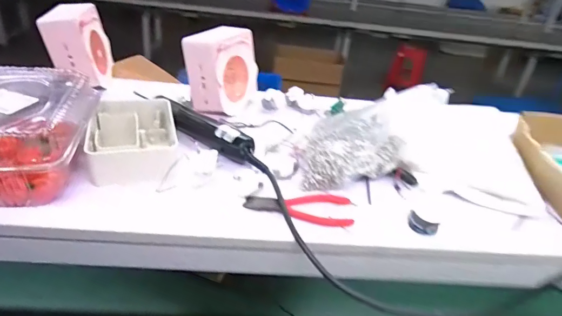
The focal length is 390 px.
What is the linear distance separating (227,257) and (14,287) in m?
0.76

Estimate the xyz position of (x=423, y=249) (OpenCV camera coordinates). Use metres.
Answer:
(0.165, 0.106, 0.456)

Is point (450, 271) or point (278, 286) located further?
point (278, 286)

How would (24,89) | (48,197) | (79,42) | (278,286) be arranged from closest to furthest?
1. (48,197)
2. (24,89)
3. (79,42)
4. (278,286)

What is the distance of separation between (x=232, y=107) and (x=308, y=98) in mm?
141

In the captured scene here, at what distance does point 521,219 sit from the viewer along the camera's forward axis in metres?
0.50

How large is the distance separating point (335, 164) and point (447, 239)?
0.16m

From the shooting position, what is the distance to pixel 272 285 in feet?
2.80

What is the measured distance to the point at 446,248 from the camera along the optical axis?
18.06 inches

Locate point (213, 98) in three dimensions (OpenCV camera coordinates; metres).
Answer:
(-0.107, -0.094, 0.629)

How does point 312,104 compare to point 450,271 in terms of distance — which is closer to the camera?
point 450,271

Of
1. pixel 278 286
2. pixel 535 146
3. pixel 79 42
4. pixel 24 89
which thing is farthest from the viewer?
pixel 278 286

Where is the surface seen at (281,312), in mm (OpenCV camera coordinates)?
(1, 328, 838)

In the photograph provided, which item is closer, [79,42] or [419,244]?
[419,244]

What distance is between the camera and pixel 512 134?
0.64m

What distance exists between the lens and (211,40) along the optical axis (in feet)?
1.96

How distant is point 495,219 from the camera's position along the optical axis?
1.647 ft

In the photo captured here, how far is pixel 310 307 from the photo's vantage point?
0.84 m

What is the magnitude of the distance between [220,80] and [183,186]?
0.20 meters

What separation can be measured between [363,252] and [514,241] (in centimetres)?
19.3

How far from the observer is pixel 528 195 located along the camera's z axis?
0.53 m

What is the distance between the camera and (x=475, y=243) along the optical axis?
47.6 cm
